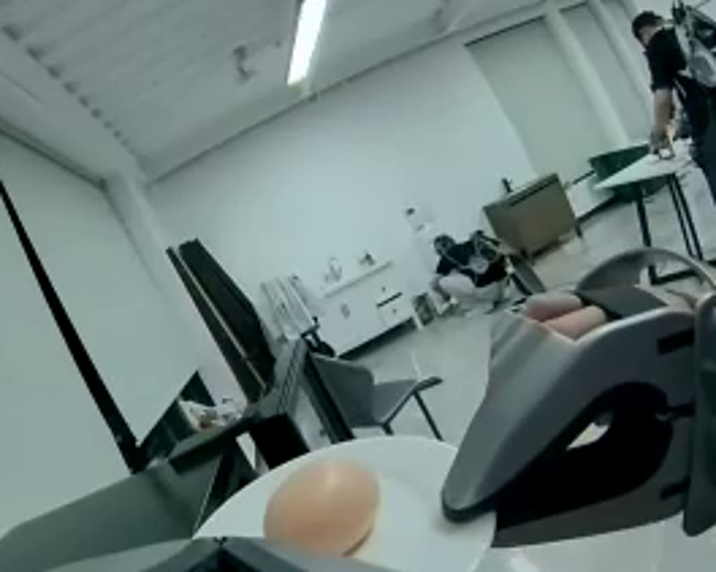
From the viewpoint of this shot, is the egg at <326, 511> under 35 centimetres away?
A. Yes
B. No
A.
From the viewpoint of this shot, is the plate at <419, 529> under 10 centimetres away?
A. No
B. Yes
A.
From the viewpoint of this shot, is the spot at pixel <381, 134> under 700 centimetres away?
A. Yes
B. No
A.
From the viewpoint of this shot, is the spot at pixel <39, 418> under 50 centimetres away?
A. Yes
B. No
B.
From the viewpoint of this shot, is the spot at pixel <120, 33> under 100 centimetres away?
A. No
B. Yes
A.
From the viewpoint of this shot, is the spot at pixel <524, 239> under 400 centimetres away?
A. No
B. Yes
A.
